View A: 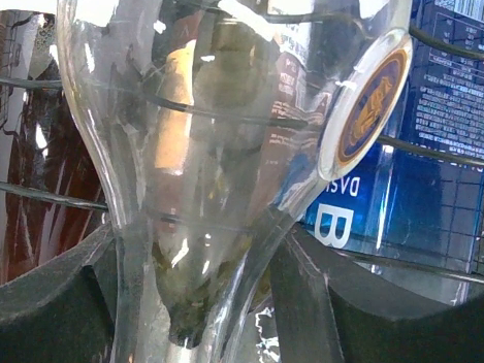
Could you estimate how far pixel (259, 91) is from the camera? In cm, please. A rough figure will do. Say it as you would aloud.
nine centimetres

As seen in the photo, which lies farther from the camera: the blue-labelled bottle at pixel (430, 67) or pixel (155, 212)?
the blue-labelled bottle at pixel (430, 67)

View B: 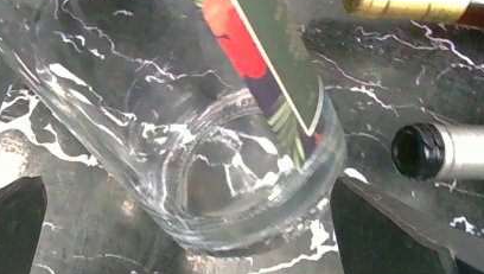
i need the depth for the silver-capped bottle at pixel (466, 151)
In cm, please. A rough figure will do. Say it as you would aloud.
twenty-six centimetres

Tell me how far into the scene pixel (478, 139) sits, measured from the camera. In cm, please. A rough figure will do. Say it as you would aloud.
twenty-seven centimetres

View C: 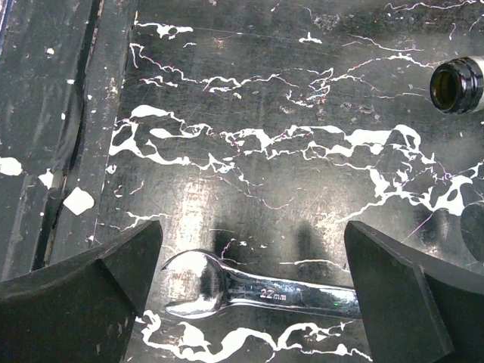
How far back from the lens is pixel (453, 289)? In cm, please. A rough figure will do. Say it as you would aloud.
seven centimetres

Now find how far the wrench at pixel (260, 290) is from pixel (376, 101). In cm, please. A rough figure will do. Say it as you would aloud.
fifteen centimetres

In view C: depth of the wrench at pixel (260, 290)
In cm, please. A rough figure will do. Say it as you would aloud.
twenty-one centimetres

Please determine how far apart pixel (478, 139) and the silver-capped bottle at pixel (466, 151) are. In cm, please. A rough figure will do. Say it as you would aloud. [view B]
one centimetre

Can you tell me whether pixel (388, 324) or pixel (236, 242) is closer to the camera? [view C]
pixel (388, 324)

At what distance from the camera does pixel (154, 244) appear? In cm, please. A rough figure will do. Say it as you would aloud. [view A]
ten centimetres

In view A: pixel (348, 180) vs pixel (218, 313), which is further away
pixel (348, 180)

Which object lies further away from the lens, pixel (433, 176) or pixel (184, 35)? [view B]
pixel (433, 176)

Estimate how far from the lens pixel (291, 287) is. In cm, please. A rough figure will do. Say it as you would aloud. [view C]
twenty-one centimetres

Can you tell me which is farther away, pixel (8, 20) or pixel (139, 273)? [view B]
pixel (139, 273)

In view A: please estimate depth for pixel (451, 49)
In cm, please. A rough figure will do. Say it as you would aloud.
twenty centimetres

